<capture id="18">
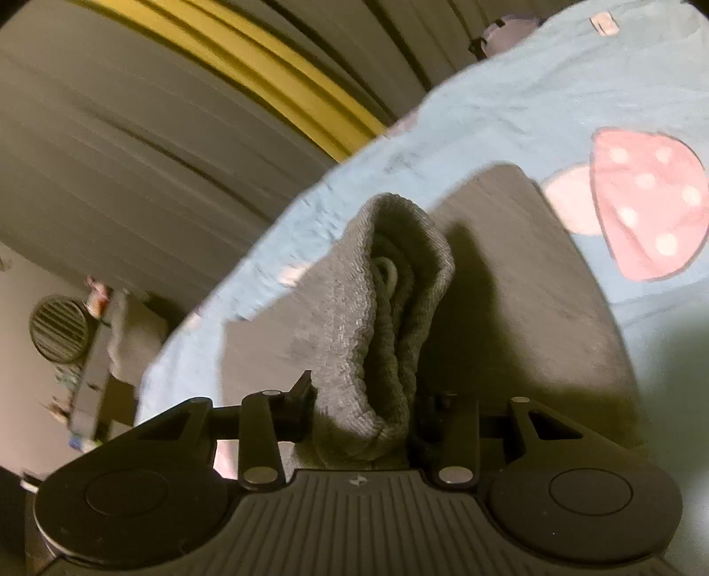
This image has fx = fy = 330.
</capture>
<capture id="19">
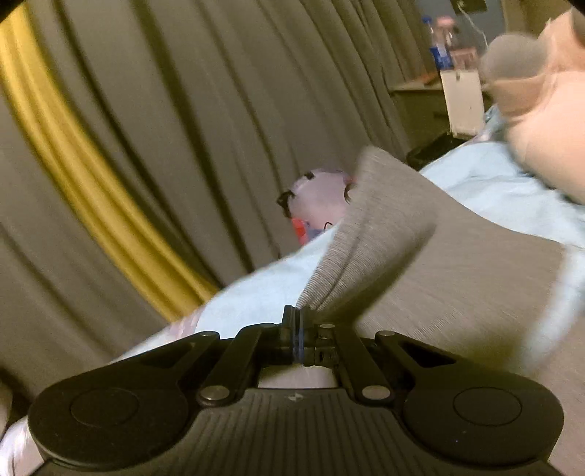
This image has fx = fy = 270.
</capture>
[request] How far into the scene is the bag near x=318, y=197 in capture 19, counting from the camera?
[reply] 89.6 cm
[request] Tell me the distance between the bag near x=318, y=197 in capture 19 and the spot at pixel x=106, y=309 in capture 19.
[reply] 95.1 cm
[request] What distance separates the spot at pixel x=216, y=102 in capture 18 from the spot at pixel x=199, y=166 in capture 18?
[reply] 29.1 cm
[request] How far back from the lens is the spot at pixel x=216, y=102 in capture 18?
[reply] 90.6 cm
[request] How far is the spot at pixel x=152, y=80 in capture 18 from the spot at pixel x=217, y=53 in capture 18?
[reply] 26.6 cm
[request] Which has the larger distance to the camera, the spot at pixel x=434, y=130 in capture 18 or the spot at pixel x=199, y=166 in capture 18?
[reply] The spot at pixel x=199, y=166 in capture 18
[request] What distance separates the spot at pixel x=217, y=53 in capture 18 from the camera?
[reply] 75.7 cm
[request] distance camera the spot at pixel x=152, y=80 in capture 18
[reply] 78.0 cm
